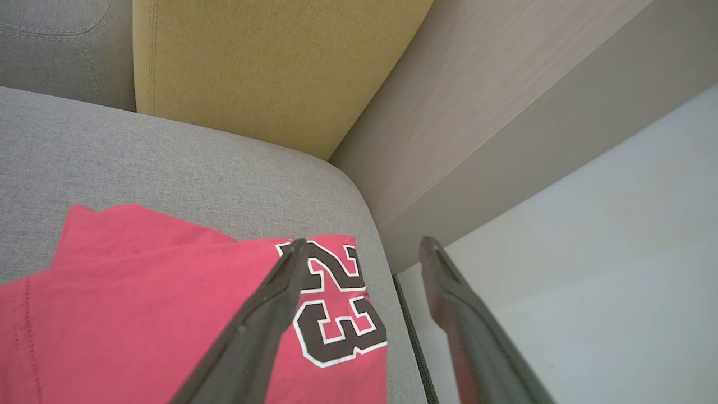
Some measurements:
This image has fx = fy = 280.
The folded red garment at (x=141, y=314): more than 2 in from the lens or not? (yes/no)
yes
Depth of the yellow back cushion at (x=252, y=67) from the viewer in inches? Use a full sentence.
The yellow back cushion at (x=252, y=67) has a depth from the camera of 12.7 in.
How far into the scene is pixel (x=344, y=42), counting from the camera in inches? Use a full sentence.
Pixel (x=344, y=42) has a depth from the camera of 12.6 in.
Of the two, pixel (x=69, y=19) and pixel (x=149, y=339), which one is farther back? Use a full sentence.
As for pixel (x=69, y=19) and pixel (x=149, y=339), the farther away is pixel (x=69, y=19).
Depth to pixel (x=574, y=69), please. Use inches. Use a full sentence.
From where the picture was taken, pixel (x=574, y=69) is about 9.2 in away.
Say the depth of pixel (x=378, y=113). Use inches. Use a full sentence.
The distance between the lens and pixel (x=378, y=113) is 17.3 in.
How far is pixel (x=465, y=340) from where the picture was taken in inches? Use a full sentence.
From the viewpoint of this photo, pixel (x=465, y=340) is 2.8 in away.
